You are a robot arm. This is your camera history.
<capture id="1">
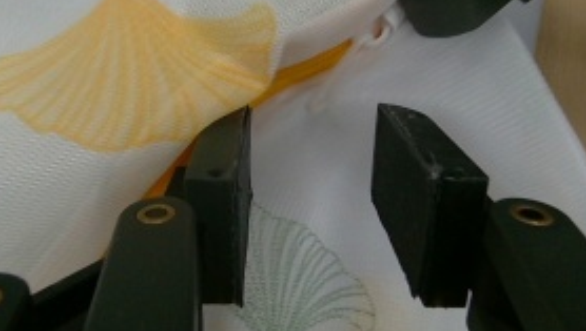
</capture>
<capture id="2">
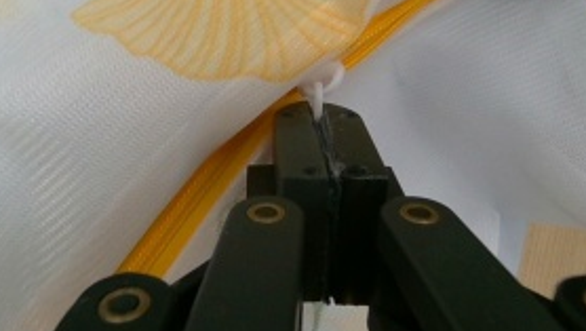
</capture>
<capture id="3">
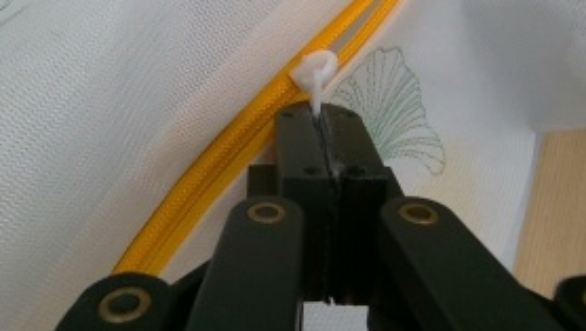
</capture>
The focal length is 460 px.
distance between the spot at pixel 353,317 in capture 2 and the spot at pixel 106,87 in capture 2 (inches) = 3.6
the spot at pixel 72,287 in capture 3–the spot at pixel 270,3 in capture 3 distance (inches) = 3.3
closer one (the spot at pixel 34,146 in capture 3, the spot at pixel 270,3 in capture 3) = spot at pixel 34,146 in capture 3
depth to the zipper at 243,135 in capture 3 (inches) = 4.4
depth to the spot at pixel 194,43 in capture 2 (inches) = 3.7
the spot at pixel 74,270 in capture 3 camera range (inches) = 3.6
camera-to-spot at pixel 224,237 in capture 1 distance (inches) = 3.0
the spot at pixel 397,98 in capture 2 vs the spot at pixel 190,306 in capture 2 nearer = spot at pixel 190,306 in capture 2
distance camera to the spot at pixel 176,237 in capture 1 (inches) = 2.6
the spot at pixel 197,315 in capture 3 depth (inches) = 2.2
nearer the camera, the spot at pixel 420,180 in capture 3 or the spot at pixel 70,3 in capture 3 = spot at pixel 70,3 in capture 3
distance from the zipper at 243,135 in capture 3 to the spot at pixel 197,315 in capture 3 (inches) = 2.4
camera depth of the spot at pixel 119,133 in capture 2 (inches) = 3.4
